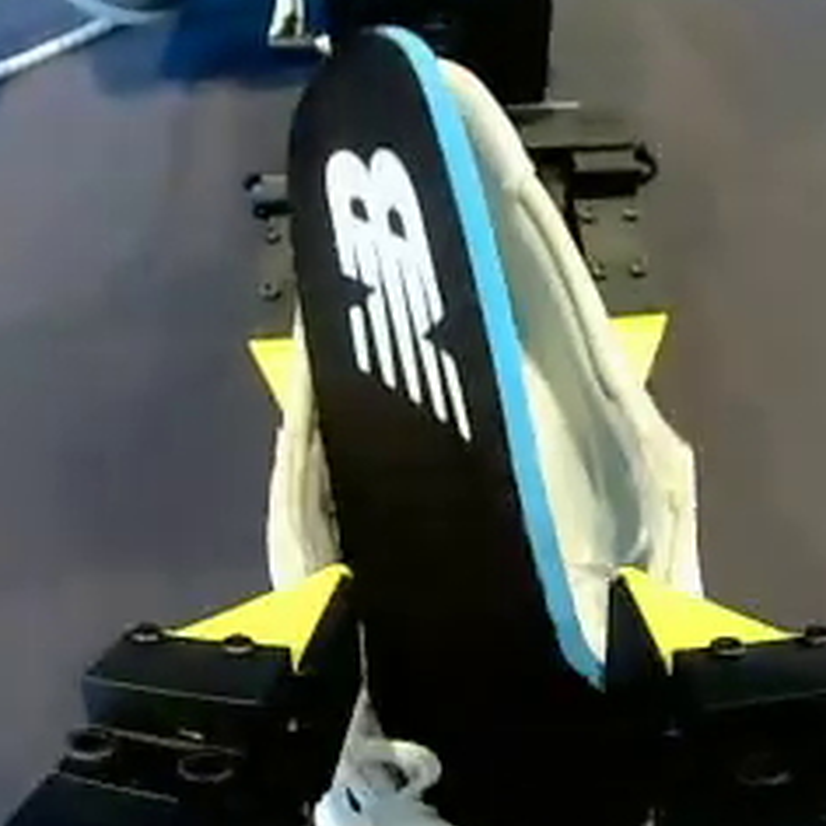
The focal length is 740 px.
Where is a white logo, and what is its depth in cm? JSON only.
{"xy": [372, 194], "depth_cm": 14.6}
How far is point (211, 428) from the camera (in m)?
0.247
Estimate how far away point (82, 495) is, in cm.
23.4
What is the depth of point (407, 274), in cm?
13.9
